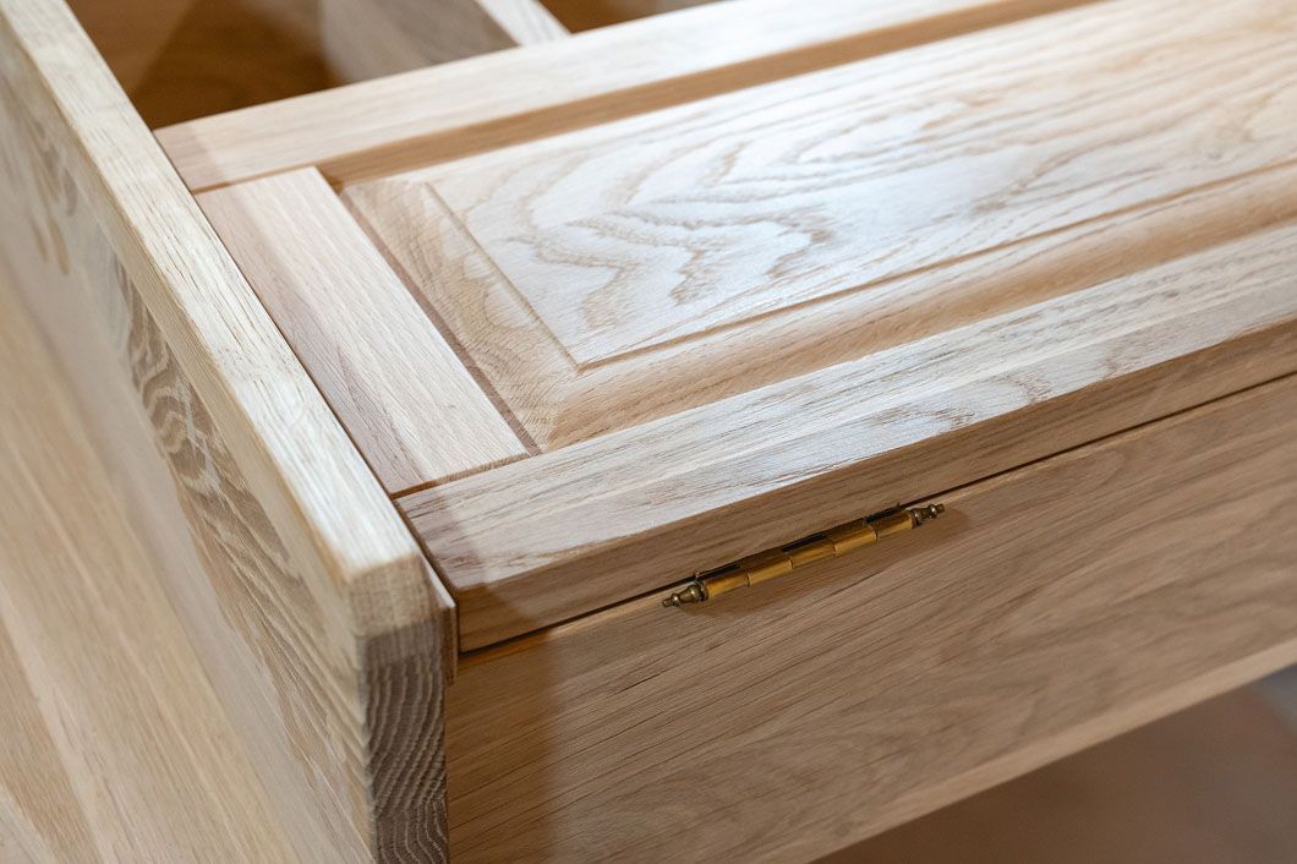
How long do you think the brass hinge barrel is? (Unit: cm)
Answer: About 7.3 cm
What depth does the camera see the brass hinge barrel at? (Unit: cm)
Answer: About 53.0 cm
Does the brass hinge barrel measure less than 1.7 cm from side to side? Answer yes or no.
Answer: Yes
